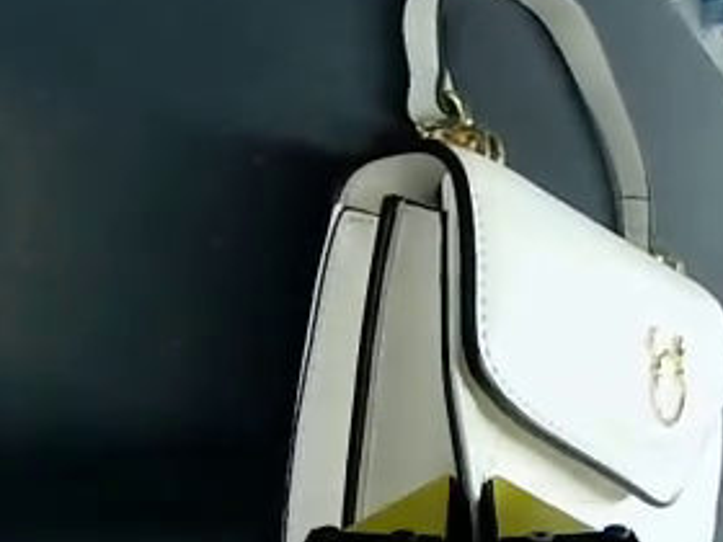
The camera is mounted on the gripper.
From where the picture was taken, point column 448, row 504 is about 9.5 centimetres away.
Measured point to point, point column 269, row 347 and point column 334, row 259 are 2.7 centimetres apart.
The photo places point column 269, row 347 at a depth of 13.3 centimetres.
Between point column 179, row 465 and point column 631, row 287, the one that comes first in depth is point column 179, row 465.
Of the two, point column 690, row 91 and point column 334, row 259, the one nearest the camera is point column 334, row 259.
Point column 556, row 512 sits 8.8 centimetres from the camera.
